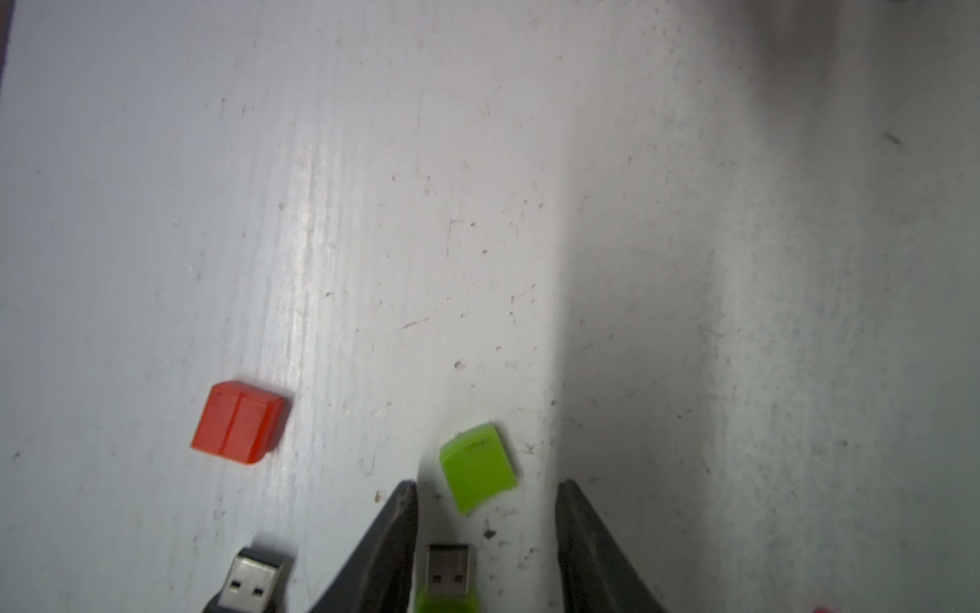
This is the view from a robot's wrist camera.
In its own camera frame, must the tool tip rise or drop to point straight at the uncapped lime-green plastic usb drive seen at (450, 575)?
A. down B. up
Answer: A
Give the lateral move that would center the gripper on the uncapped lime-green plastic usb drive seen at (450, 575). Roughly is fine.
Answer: left by 0.01 m
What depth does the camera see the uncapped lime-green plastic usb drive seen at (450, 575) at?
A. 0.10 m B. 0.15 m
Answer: A
